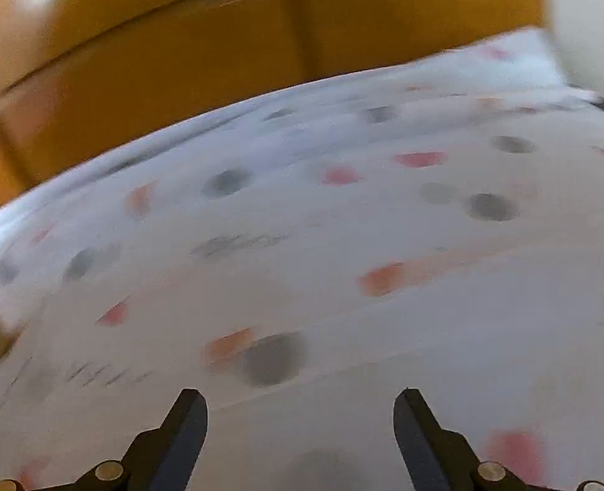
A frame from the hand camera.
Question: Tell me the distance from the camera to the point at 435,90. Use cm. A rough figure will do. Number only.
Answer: 39

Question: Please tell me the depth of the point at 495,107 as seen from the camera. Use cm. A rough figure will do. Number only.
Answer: 31

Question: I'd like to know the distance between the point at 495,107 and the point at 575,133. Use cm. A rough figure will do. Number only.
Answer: 8

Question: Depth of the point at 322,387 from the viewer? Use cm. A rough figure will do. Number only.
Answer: 15

